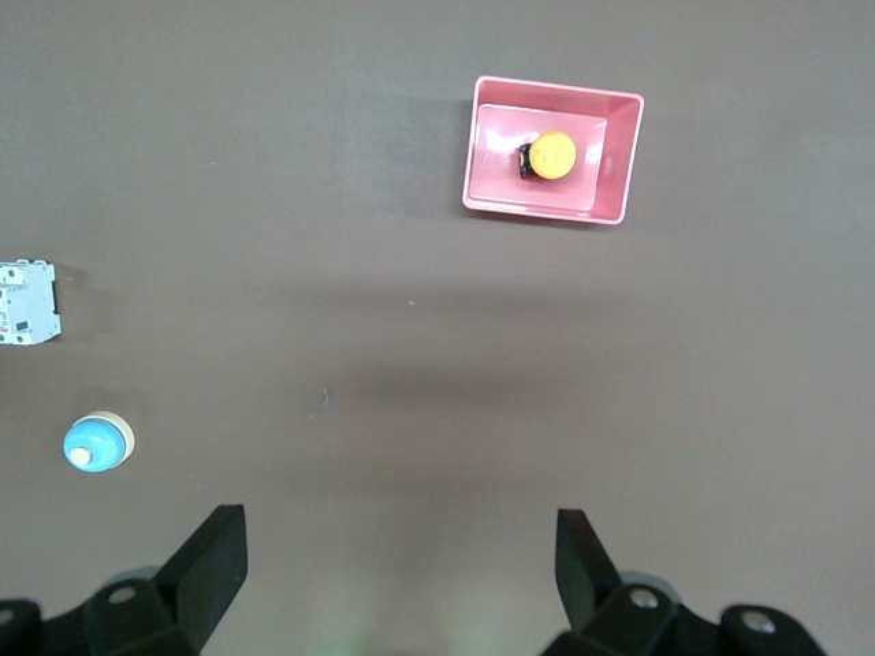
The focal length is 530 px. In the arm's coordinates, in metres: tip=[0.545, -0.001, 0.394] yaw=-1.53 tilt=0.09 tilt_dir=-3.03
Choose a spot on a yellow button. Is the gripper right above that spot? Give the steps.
Yellow button: pixel (551, 156)
Going straight down, the gripper lands at: (424, 307)
Error right in the picture ≈ 0.112 m
Error up in the picture ≈ 0.142 m
Picture right, in the arm's axes = (cos(yaw), sin(yaw)) = (cos(-1.53), sin(-1.53)) = (0.041, -0.999)
Picture up, in the arm's axes = (-sin(yaw), cos(yaw)) = (0.999, 0.041)
Move = error right × picture right + error up × picture up = 0.112 × (0.041, -0.999) + 0.142 × (0.999, 0.041) = (0.146, -0.106) m
Target = tip + move = (0.545, -0.001) + (0.146, -0.106) = (0.691, -0.107) m
Length of the move = √(0.146² + (-0.106)²) = 0.180 m
Lined up (within 0.02 m)? 0.180 ≥ 0.02, so no
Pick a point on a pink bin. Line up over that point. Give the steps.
Pink bin: pixel (514, 110)
Going straight down, the gripper lands at: (424, 307)
Error right in the picture ≈ 0.092 m
Error up in the picture ≈ 0.193 m
Picture right, in the arm's axes = (cos(yaw), sin(yaw)) = (cos(-1.53), sin(-1.53)) = (0.041, -0.999)
Picture up, in the arm's axes = (-sin(yaw), cos(yaw)) = (0.999, 0.041)
Move = error right × picture right + error up × picture up = 0.092 × (0.041, -0.999) + 0.193 × (0.999, 0.041) = (0.197, -0.084) m
Target = tip + move = (0.545, -0.001) + (0.197, -0.084) = (0.742, -0.085) m
Length of the move = √(0.197² + (-0.084)²) = 0.214 m
Lined up before moving (within 0.02 m)? 0.214 ≥ 0.02, so no
